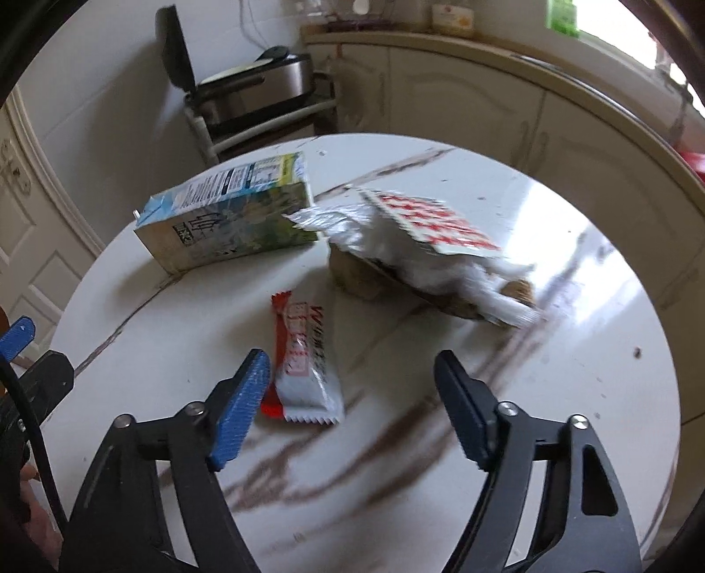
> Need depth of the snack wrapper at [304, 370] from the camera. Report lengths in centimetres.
11.9 cm
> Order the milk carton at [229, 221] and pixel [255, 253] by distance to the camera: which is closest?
The milk carton at [229, 221]
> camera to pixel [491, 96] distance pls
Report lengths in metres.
0.420 m
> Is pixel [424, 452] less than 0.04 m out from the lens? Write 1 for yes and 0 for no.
0
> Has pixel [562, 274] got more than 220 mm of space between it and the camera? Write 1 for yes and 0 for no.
0
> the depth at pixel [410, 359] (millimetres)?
131 mm
